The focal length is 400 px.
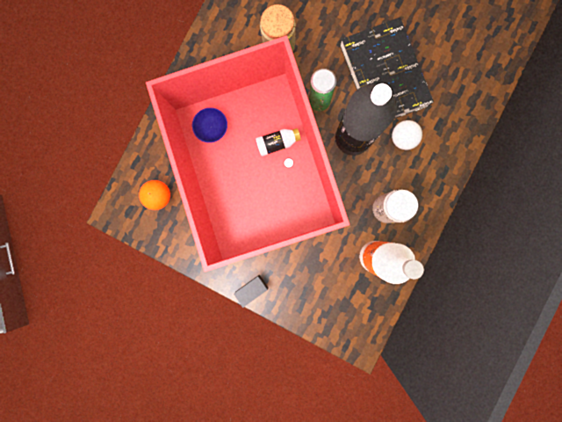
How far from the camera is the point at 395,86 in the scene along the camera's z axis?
36.44 inches

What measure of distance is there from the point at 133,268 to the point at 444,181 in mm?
1408

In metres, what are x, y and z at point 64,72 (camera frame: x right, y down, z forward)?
(-1.014, -0.648, 1.860)

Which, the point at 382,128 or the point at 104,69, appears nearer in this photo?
the point at 382,128

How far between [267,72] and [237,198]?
0.302 m

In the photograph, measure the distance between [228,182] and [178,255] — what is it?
0.213 meters

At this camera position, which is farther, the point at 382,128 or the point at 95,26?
the point at 95,26

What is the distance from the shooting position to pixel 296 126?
95.9 cm

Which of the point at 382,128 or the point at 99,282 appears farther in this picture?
the point at 99,282

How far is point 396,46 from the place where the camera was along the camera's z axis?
3.050ft

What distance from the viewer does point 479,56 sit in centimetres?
95.5

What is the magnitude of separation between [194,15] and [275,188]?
1302 millimetres

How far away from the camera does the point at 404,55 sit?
3.045 feet

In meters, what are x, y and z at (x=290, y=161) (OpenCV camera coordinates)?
(0.022, -0.119, 0.953)

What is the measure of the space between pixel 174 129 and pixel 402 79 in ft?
1.762

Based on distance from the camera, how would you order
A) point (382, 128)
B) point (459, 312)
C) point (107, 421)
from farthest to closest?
1. point (107, 421)
2. point (459, 312)
3. point (382, 128)

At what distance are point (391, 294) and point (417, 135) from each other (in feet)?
1.219

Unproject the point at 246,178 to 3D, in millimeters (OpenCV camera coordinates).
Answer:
(-84, -77, 957)

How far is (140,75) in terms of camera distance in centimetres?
184.7

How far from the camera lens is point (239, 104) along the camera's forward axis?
0.966 meters

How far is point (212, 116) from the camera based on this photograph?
96.0 centimetres

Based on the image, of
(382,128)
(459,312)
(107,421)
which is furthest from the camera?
(107,421)

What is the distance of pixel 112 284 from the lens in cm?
180.6
